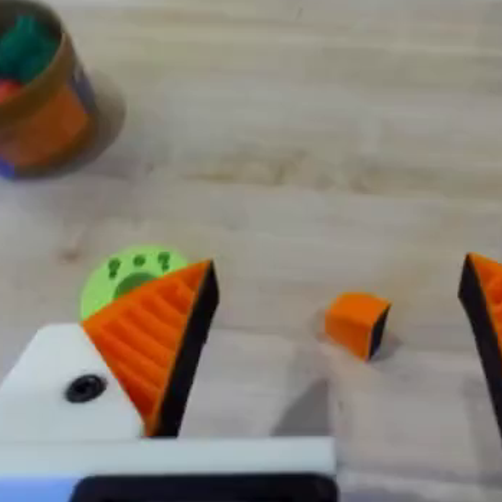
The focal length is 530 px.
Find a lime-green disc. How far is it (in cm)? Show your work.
Location: (141, 262)
Endpoints: (81, 296), (170, 249)
Size in pixels = √((170 − 81)² + (296 − 249)²) = 101 px
Real size ≈ 7.4 cm
Distance = focal length × real size / size in pixels = 530 × 7.4 / 101 = 38.8 cm
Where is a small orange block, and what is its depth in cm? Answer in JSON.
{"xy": [356, 318], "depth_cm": 32.7}
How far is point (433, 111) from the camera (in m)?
0.51
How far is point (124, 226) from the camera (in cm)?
44.8
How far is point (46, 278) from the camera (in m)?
0.43
